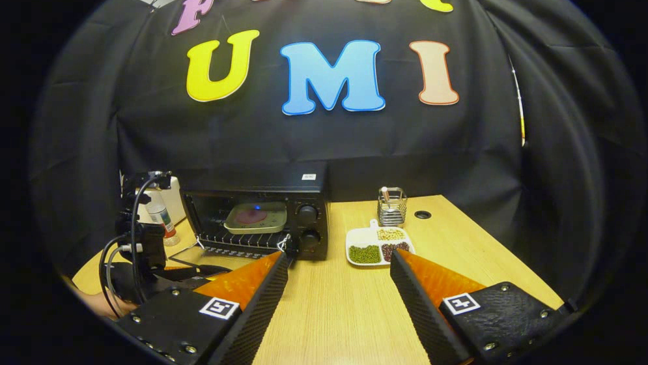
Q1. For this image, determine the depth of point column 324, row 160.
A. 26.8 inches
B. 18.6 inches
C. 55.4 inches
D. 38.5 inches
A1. A. 26.8 inches

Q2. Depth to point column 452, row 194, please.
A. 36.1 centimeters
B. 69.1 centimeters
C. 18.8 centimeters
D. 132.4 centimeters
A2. B. 69.1 centimeters

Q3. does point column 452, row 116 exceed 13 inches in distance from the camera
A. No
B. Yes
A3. B. Yes

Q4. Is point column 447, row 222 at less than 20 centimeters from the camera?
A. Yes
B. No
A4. B. No

